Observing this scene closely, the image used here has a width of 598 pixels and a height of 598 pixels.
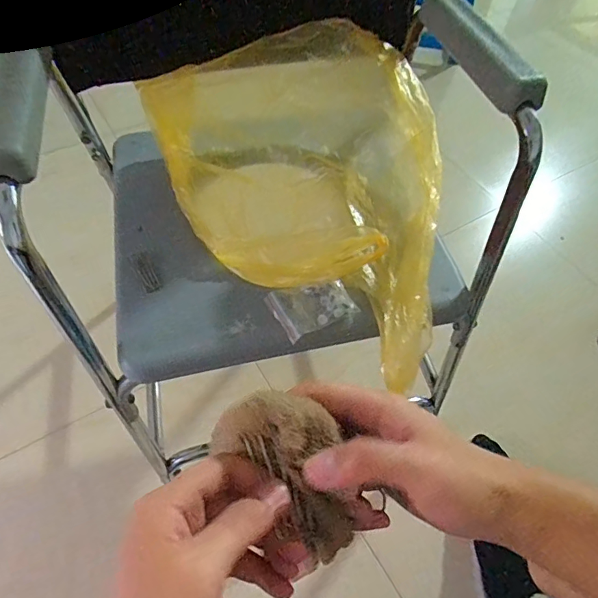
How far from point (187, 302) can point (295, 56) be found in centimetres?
37.3

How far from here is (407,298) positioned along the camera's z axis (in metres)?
0.496

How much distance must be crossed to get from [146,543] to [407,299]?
359mm

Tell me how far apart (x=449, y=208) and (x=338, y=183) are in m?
0.858

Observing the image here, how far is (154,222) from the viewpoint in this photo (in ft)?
2.000

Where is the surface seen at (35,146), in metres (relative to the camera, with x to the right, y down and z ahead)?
(-0.228, -0.132, 0.392)

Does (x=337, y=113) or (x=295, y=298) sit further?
(x=337, y=113)

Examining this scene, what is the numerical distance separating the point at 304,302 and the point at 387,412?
0.905 ft

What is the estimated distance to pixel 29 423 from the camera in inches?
32.61

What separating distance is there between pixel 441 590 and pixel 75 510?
61.9cm

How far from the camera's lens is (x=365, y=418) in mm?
263

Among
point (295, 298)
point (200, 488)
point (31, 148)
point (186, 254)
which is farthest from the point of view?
point (186, 254)

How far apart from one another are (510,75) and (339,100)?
25.6 centimetres

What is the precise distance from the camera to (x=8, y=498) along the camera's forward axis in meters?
0.755

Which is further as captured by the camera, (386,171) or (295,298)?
(386,171)

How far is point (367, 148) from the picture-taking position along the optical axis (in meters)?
0.653

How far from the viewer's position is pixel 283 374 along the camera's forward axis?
36.24 inches

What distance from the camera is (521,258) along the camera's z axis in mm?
1035

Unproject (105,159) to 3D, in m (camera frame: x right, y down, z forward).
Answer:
(-0.291, -0.210, 0.681)

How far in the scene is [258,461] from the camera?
25.9cm

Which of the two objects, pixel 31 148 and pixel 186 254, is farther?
pixel 186 254

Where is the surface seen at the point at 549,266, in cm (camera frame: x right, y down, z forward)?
(56.9, -7.4, 103.3)

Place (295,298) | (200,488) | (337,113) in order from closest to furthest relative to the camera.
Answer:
(200,488), (295,298), (337,113)
